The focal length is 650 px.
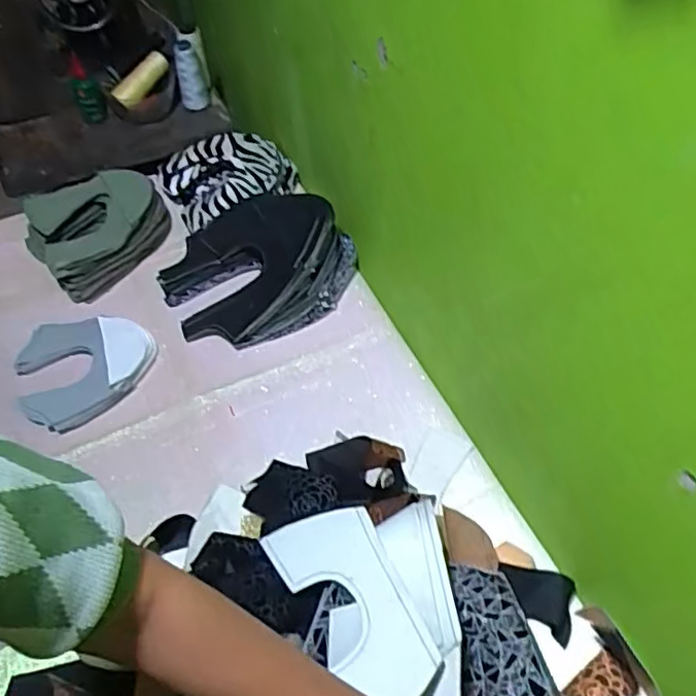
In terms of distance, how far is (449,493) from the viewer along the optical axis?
708mm

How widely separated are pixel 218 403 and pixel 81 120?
2.384 ft

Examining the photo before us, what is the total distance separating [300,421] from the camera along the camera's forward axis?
774 mm

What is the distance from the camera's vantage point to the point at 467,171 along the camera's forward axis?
0.636m

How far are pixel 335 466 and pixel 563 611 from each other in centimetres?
27.4

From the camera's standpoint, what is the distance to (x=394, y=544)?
562 mm

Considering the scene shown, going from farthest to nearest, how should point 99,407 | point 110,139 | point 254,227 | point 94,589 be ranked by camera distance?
point 110,139
point 254,227
point 99,407
point 94,589

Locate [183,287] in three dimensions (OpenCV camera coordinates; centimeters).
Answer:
(-22.6, -8.3, 89.1)

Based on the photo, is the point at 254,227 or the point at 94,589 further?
the point at 254,227

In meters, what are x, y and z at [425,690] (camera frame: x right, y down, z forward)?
(0.060, 0.264, 0.500)

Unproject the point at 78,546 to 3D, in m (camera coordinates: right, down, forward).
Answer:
(-0.139, 0.102, 0.334)

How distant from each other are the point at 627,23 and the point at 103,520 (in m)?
0.398

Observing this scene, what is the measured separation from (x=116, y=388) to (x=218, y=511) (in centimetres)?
21.5

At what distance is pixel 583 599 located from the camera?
62.5 centimetres

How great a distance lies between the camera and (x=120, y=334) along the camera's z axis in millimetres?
833

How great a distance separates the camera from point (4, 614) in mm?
305

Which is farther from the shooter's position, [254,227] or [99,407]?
[254,227]

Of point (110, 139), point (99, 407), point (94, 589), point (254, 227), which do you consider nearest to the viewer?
point (94, 589)

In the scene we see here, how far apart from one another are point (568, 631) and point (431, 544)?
16.6cm

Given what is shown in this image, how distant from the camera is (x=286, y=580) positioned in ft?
1.858

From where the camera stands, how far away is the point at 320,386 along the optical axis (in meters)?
0.812

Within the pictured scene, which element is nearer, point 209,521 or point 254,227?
point 209,521

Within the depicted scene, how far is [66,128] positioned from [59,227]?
1.372 feet
